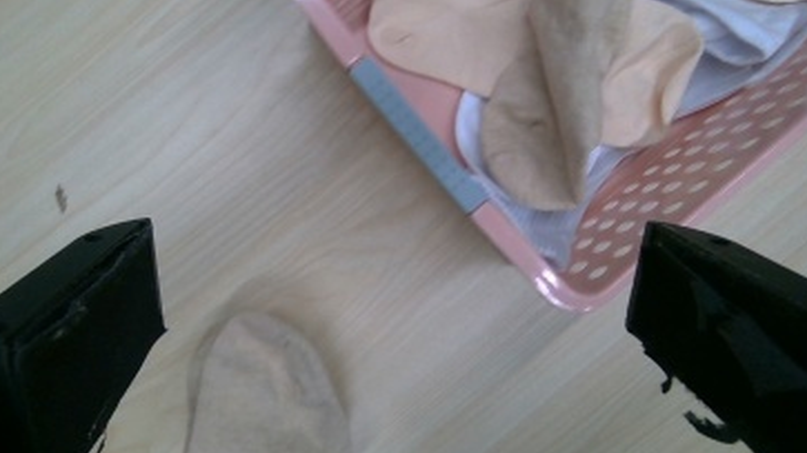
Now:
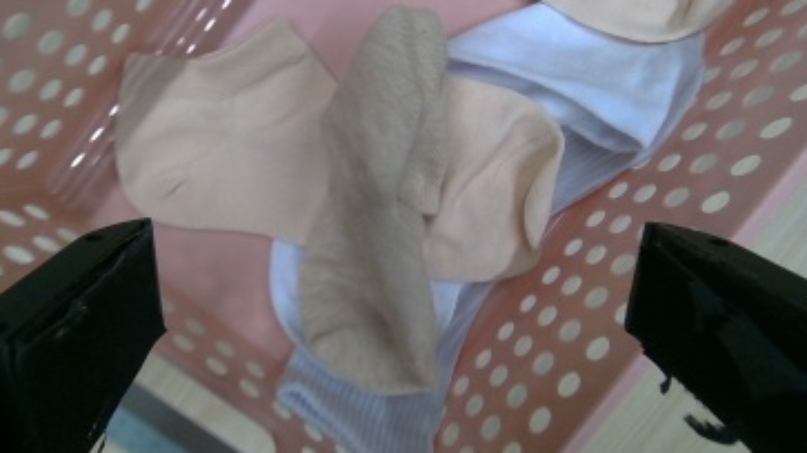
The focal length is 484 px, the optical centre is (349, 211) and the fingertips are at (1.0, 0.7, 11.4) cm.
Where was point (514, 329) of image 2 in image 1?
[637, 189]
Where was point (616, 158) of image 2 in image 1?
[737, 76]
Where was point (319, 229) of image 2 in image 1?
[506, 84]
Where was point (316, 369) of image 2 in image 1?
[486, 183]
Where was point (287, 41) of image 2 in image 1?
out of view
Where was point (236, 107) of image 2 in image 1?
out of view
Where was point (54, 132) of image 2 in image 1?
out of view
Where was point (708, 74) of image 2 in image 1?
out of view
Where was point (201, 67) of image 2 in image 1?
out of view
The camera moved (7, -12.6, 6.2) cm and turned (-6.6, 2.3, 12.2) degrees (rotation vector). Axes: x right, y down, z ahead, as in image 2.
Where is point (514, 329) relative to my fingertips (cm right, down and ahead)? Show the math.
In image 1: (637, 189)
Lens distortion: small
Corrected for the turn = (637, 189) rotated by (6.6, -2.3, -12.2) degrees = (600, 76)
Shift in y = 76 - 329 = -253 px
Pixels from centre = 76 - 211 = -135 px
Depth = (focal length × move down - pixels from centre × move ahead) / shift = (484 × (-12.6) - (-135) × 6.2) / (-253) = (-6098.4 - (-837)) / (-253) = -5261.4 / (-253) = 20.8 cm
Right of the camera = (x - centre x) × depth / focal length = (514 - 349) × 20.8 / 484 = 7.1 cm
Down from the camera = (y - centre y) × depth / focal length = (329 - 211) × 20.8 / 484 = 5.1 cm
From the fingertips = (right, down, depth) - fingertips = (7.1, 5.1, 20.8) - (1.0, 0.7, 11.4) = (6.1, 4.4, 9.4) cm
Between the fingers? no
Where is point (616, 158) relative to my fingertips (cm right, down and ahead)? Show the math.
In image 1: (737, 76)
Lens distortion: small
Corrected for the turn = (737, 76) rotated by (6.6, -2.3, -12.2) degrees = (681, -61)
Shift in y = -61 - 158 = -219 px
Pixels from centre = -61 - 211 = -272 px
Depth = (focal length × move down - pixels from centre × move ahead) / shift = (484 × (-12.6) - (-272) × 6.2) / (-219) = (-6098.4 - (-1686.4)) / (-219) = -4412 / (-219) = 20.1 cm
Right of the camera = (x - centre x) × depth / focal length = (616 - 349) × 20.1 / 484 = 11.1 cm
Down from the camera = (y - centre y) × depth / focal length = (158 - 211) × 20.1 / 484 = -2.2 cm
From the fingertips = (right, down, depth) - fingertips = (11.1, -2.2, 20.1) - (1.0, 0.7, 11.4) = (10.1, -2.9, 8.7) cm
Between the fingers? no
